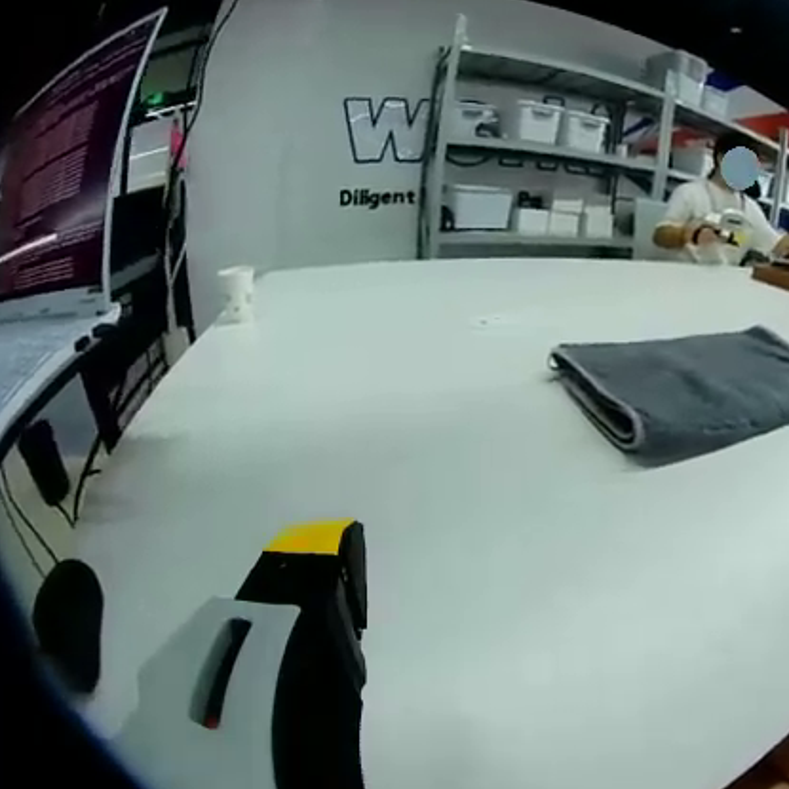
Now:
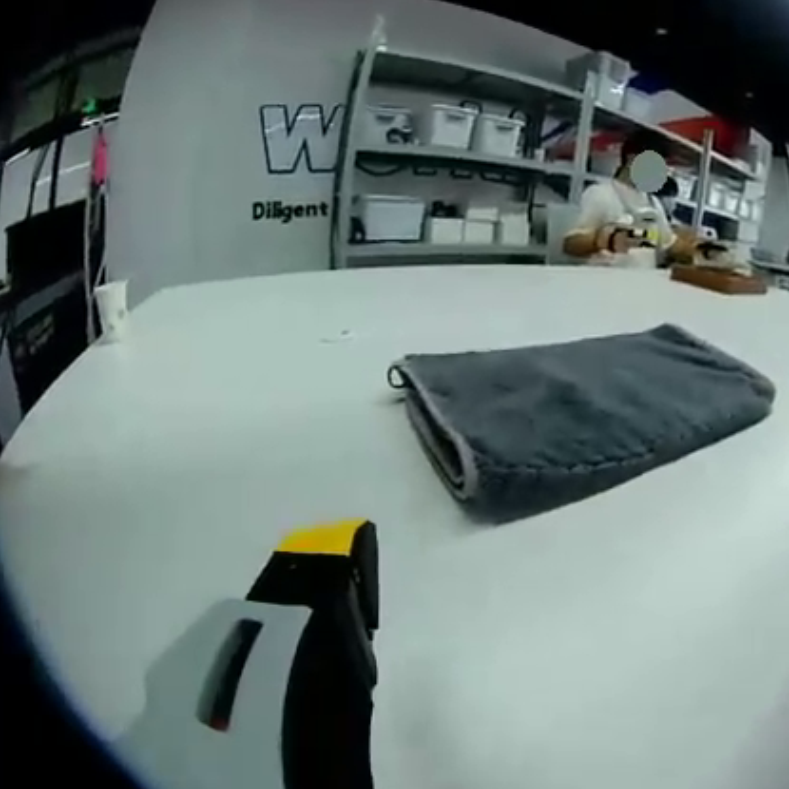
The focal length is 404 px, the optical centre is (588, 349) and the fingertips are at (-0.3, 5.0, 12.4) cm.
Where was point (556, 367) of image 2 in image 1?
[678, 358]
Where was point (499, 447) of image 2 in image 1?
[655, 413]
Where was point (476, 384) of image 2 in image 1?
[624, 369]
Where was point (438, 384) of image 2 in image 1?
[595, 368]
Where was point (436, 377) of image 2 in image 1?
[592, 362]
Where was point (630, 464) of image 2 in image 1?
[738, 432]
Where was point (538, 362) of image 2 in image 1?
[664, 352]
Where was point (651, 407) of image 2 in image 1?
[751, 392]
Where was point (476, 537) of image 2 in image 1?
[638, 476]
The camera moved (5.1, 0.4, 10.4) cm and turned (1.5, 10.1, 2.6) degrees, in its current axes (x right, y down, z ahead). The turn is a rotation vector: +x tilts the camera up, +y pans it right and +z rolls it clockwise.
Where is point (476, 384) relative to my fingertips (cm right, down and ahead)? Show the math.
Match in image 1: (624, 369)
Lens distortion: small
Without the rotation = (624, 369) rotated by (-1.5, -10.1, -2.6) degrees = (554, 380)
Shift in x = 554 - 476 = 78 px
Pixels from centre = 554 - 588 = -34 px
Depth = (focal length × move right - pixels from centre × move ahead) / shift = (404 × 5.1 - (-34) × 10.4) / 78 = (2060.4 - (-353.6)) / 78 = 2414 / 78 = 30.9 cm
Right of the camera ≈ -8.9 cm
Down from the camera ≈ 2.8 cm
Offset = (right, down, depth) - fingertips = (-8.9, 2.8, 30.9) - (-0.3, 5.0, 12.4) = (-8.6, -2.2, 18.5) cm
Is that point where the fingertips would close? no
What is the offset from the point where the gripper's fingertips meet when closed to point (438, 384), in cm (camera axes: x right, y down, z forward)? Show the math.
Match in image 1: (595, 368)
Lens distortion: too large to triangulate
Depth by eye ≈ 29.8 cm
Right of the camera ≈ -11.7 cm
Down from the camera ≈ 2.8 cm
Offset = (right, down, depth) - fingertips = (-11.7, 2.8, 29.8) - (-0.3, 5.0, 12.4) = (-11.4, -2.2, 17.4) cm
Is that point where the fingertips would close? no
